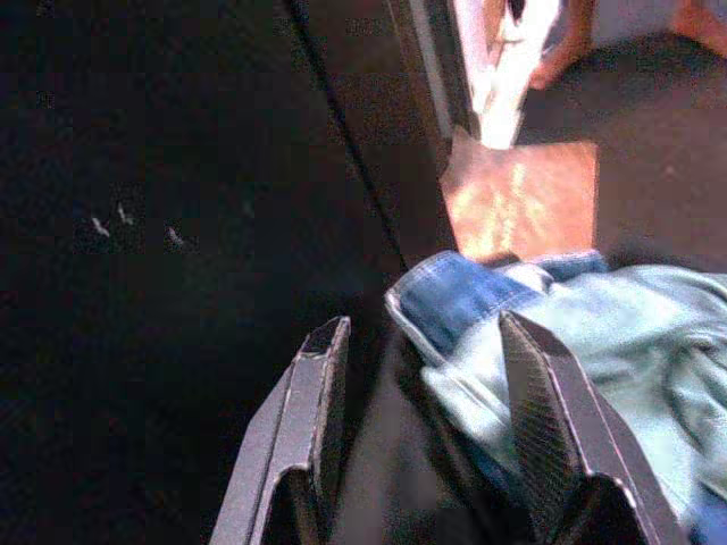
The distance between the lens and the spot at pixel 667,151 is 94.2 centimeters.
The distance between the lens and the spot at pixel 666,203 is 87.6 centimeters.
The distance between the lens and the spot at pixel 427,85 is 96.7 centimeters.
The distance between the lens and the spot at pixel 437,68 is 100.5 centimeters.
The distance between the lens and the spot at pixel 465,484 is 22.4 centimeters.
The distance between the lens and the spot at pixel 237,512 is 6.3 centimeters.
